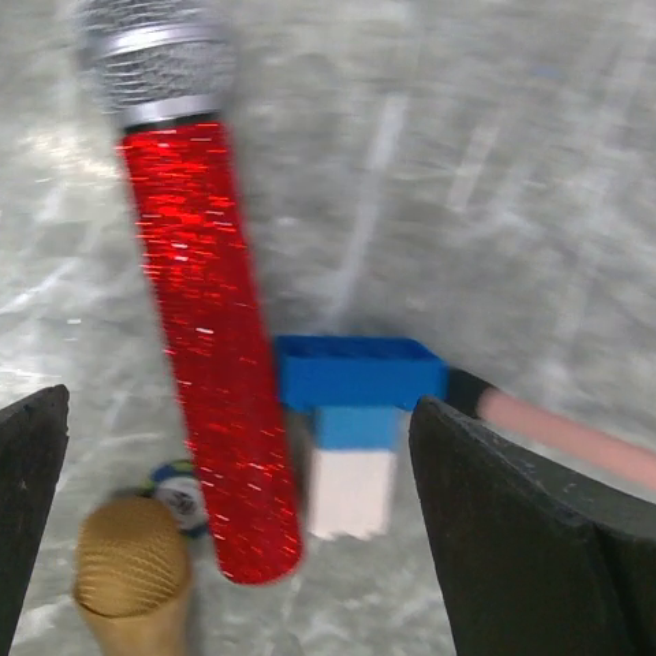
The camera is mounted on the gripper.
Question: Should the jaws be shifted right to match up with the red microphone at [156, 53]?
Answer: no

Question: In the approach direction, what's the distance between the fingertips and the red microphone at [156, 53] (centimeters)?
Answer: 9.6 cm

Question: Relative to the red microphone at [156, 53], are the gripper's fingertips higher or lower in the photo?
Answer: lower

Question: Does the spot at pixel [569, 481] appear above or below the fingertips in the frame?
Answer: below

